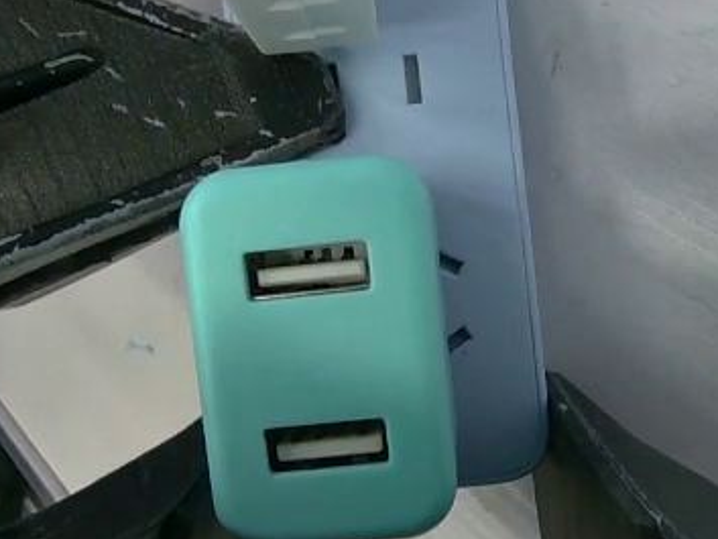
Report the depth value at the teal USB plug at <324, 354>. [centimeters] approximately 8.4 cm
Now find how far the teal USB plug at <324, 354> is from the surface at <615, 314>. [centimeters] approximately 7.3 cm
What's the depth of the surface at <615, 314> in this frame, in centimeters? approximately 13.8 cm
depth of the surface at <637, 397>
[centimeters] approximately 13.7 cm
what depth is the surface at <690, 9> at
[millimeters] approximately 125 mm
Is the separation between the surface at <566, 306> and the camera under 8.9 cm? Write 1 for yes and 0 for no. 0
